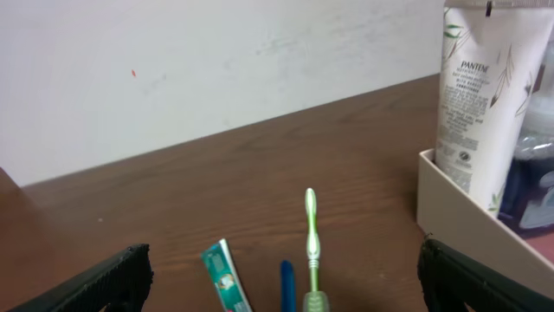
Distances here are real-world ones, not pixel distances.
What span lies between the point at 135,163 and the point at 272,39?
0.386 metres

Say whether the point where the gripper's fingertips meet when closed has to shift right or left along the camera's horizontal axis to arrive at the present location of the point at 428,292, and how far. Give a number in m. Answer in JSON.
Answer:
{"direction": "right", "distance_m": 0.042}

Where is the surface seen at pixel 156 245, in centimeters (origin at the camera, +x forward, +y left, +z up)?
(37.0, 16.3, -11.8)

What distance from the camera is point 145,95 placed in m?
0.570

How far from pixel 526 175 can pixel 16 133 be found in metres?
0.819

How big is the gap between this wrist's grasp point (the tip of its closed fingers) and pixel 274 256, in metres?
0.229

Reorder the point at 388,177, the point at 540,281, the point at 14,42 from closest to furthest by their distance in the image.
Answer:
the point at 540,281 < the point at 388,177 < the point at 14,42

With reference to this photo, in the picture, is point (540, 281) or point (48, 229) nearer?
point (540, 281)

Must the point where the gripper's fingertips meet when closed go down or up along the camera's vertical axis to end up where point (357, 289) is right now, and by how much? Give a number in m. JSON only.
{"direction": "down", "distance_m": 0.089}

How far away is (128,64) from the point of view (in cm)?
53.6

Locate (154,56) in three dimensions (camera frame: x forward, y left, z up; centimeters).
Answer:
(53.5, 23.9, 19.1)

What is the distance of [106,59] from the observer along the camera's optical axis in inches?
20.75

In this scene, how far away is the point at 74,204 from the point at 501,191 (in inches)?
24.75

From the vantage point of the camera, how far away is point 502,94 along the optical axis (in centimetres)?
16.8

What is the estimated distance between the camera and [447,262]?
0.073m

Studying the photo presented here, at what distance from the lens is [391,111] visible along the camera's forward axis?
53.0cm

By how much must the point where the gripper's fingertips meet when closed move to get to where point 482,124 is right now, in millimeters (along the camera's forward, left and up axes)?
(89, -135, 55)

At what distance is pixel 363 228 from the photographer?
12.40 inches

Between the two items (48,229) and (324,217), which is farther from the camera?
(48,229)

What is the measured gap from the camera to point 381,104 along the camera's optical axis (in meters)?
0.565

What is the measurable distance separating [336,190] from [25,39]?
0.598m

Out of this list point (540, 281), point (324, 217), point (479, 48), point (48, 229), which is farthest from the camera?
point (48, 229)

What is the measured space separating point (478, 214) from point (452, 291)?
0.155 m

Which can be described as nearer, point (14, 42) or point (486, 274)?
point (486, 274)

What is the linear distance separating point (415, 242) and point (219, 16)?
0.484 meters

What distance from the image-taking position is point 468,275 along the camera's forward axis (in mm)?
66

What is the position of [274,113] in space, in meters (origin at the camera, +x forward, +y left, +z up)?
(0.624, 0.010, 0.096)
